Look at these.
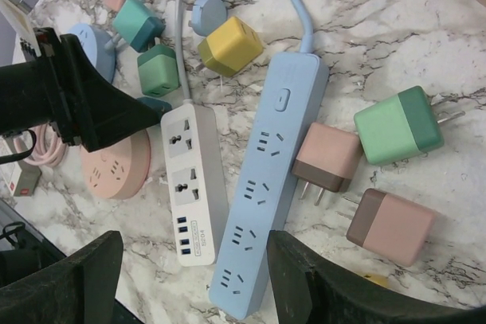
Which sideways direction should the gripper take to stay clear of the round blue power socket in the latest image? right
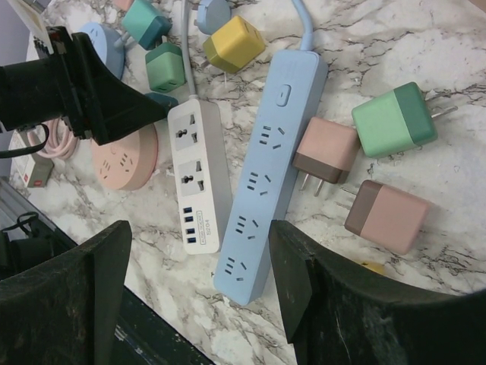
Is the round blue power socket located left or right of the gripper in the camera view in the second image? left
